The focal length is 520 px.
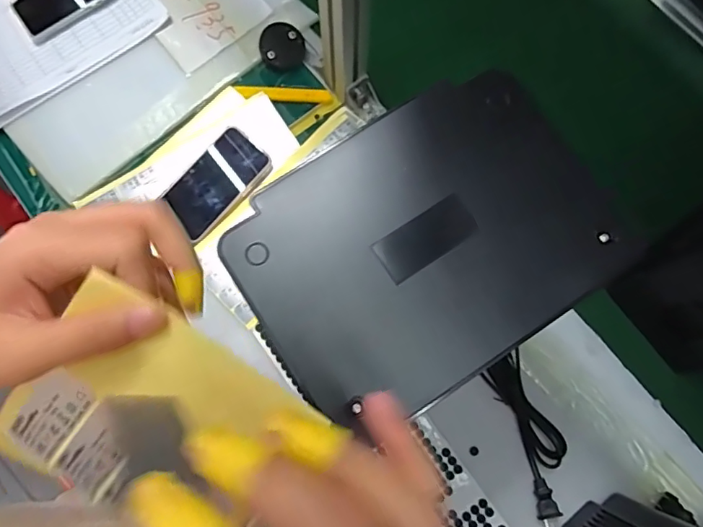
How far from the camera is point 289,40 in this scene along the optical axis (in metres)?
0.686

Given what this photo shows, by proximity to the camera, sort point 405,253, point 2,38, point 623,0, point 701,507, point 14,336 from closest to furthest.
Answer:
point 14,336
point 405,253
point 701,507
point 2,38
point 623,0

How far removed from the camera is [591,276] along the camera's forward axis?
10.55 inches

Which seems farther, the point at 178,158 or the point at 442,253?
the point at 178,158

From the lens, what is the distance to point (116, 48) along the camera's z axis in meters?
0.698

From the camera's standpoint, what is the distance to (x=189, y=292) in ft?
0.743

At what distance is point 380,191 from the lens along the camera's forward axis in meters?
0.275

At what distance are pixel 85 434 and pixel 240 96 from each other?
1.729 ft

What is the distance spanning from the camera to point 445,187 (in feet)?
0.911

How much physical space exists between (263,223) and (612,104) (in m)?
0.774

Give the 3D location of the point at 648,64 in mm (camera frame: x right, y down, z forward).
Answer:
(458, -306, 799)

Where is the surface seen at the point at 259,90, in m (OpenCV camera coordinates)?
(-0.120, -0.226, 0.677)

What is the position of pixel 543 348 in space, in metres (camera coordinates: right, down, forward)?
(0.222, 0.098, 0.598)

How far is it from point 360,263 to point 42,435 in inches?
6.73

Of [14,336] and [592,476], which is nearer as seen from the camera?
[14,336]

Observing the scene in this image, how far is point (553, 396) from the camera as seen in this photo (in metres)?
0.585

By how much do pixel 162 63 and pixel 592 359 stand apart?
66.0 cm

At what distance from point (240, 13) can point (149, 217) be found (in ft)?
1.912

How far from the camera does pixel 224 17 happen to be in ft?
2.306

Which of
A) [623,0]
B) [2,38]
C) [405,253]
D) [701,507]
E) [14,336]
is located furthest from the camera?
[623,0]

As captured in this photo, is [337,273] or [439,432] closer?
[337,273]

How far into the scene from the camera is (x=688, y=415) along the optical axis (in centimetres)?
61.2

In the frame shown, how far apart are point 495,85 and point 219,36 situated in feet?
1.726
